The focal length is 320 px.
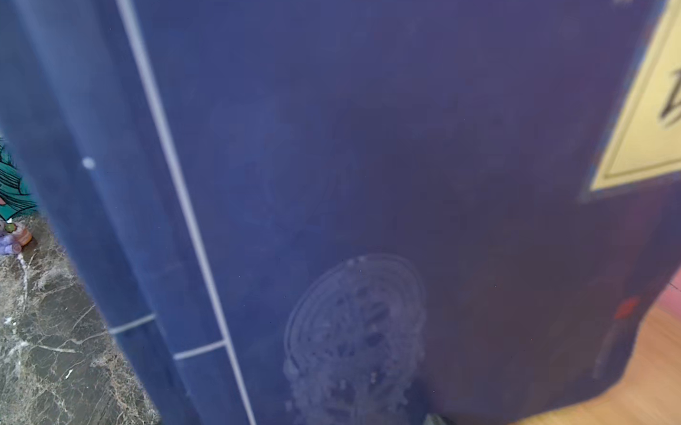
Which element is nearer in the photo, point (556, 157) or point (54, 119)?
point (54, 119)

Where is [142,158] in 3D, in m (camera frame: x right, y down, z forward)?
(-0.027, -0.007, 0.042)

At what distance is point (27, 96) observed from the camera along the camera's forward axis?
0.037 meters

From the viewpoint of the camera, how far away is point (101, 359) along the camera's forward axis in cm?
30.0

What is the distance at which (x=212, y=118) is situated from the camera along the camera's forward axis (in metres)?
0.043

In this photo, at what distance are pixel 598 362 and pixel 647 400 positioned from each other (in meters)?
0.042

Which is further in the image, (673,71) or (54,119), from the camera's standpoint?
(673,71)

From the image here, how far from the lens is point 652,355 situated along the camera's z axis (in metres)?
0.140

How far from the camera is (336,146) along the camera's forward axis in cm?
5.0

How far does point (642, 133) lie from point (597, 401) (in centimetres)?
9.9

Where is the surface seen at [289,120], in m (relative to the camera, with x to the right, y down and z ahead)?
(-0.007, -0.012, 0.046)

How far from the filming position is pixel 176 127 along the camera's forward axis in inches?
1.65

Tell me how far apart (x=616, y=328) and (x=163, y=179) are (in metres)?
0.125

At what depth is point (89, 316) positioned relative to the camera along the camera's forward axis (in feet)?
1.090

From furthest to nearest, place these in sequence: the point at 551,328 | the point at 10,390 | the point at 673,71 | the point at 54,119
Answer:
the point at 10,390, the point at 551,328, the point at 673,71, the point at 54,119

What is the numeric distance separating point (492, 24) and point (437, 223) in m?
0.029

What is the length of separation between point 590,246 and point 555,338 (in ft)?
0.086

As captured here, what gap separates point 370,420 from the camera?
7.8 cm

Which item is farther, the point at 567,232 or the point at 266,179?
the point at 567,232

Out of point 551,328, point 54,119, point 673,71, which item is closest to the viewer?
point 54,119

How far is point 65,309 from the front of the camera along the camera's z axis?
0.335 meters

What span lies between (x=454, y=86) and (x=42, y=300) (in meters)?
0.490

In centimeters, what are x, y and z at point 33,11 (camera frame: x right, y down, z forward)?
(-3.4, -2.1, 3.4)
